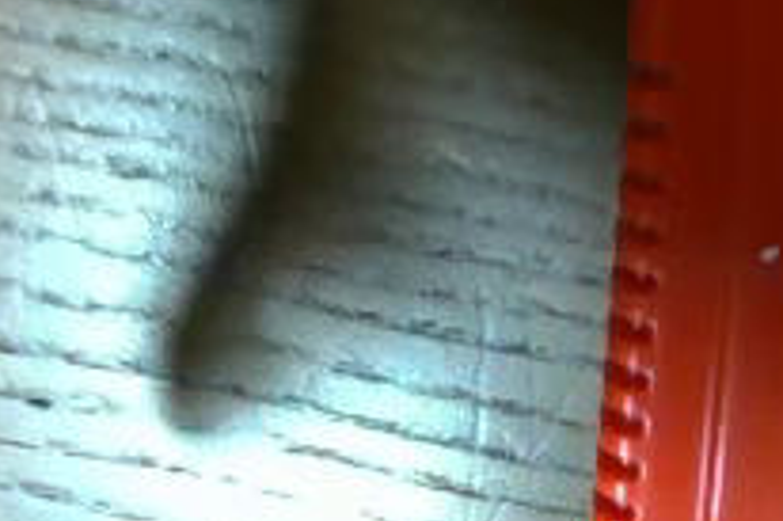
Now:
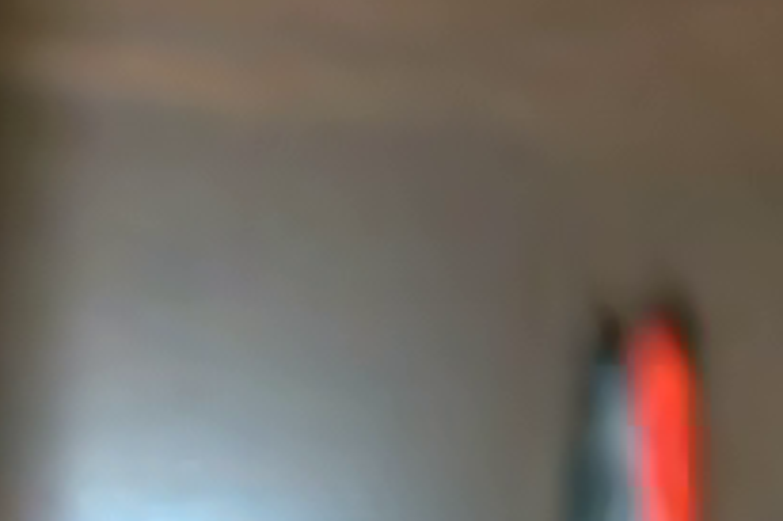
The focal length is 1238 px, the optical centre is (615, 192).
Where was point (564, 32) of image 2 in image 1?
out of view
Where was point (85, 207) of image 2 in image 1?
out of view
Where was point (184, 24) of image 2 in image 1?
out of view
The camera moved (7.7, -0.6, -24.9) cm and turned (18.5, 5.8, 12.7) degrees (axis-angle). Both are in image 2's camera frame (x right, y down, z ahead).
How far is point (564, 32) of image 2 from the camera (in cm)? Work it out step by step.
Match in image 1: out of view, so can't triangulate
Depth by eye ~ 35.2 cm
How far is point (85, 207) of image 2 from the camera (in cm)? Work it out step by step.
Match in image 1: out of view, so can't triangulate
Depth by eye ~ 34.0 cm
